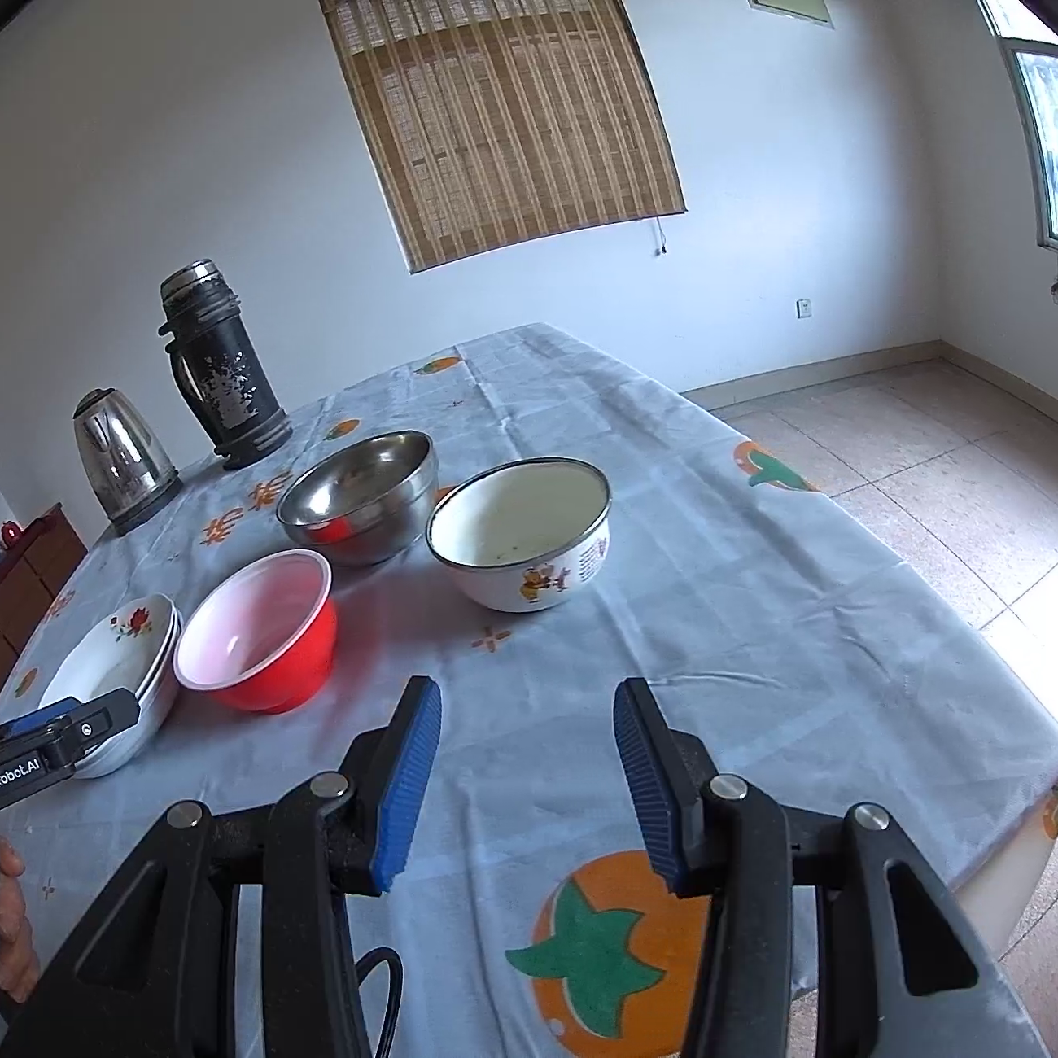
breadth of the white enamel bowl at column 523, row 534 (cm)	10.3
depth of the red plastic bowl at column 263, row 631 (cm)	31.0
